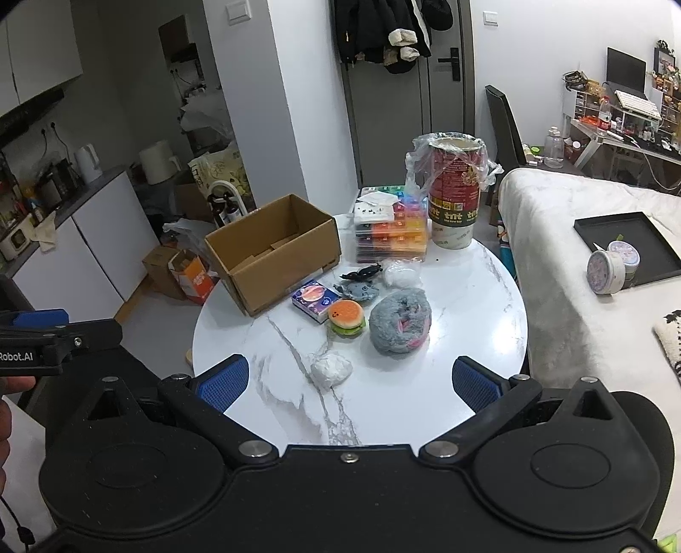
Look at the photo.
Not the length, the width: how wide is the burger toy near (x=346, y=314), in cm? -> Roughly 5.0 cm
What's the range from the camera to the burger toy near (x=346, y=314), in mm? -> Roughly 455 mm
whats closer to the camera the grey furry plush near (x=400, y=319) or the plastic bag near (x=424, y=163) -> The grey furry plush
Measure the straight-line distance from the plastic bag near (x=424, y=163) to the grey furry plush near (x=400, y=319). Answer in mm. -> Roughly 268 mm
